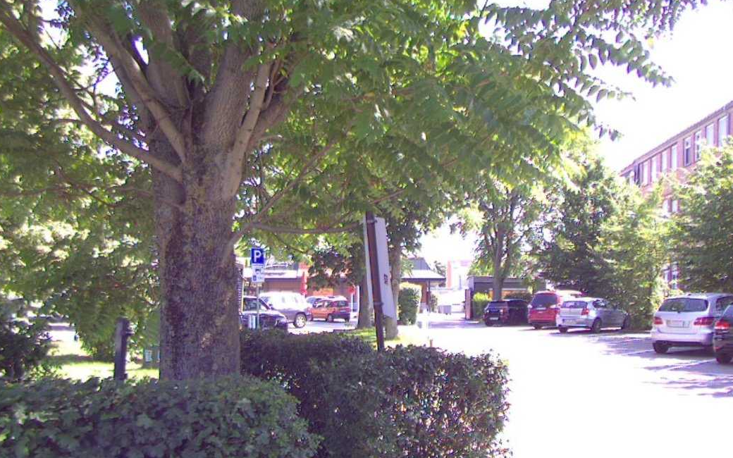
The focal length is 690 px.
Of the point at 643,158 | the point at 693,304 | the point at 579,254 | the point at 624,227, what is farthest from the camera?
the point at 643,158

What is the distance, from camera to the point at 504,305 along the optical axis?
37975 millimetres

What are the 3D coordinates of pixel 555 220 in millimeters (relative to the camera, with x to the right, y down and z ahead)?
(11631, -461, 43749)

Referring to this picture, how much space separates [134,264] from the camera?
6986mm

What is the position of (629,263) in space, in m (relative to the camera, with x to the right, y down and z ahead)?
(10.83, 1.40, 29.21)

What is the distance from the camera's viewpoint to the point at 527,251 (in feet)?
155

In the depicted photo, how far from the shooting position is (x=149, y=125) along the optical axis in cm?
477

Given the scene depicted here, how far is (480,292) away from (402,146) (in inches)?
1890

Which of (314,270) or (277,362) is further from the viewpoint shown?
(314,270)

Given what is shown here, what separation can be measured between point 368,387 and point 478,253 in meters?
43.8

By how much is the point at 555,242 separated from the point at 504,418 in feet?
109

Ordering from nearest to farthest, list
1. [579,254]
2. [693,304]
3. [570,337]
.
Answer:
[693,304] < [570,337] < [579,254]

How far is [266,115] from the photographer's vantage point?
509 centimetres

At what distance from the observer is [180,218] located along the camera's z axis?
4521 mm

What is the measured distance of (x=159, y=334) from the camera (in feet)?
14.6

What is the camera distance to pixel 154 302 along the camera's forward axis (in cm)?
455

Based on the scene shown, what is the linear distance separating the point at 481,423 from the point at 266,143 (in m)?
4.41

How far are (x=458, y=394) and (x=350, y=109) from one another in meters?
1.59

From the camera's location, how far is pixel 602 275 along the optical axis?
3589cm

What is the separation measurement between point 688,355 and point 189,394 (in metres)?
15.2

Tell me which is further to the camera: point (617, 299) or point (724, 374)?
point (617, 299)

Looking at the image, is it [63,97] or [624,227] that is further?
[624,227]

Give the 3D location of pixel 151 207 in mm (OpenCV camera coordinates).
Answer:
(-1472, -139, 4699)
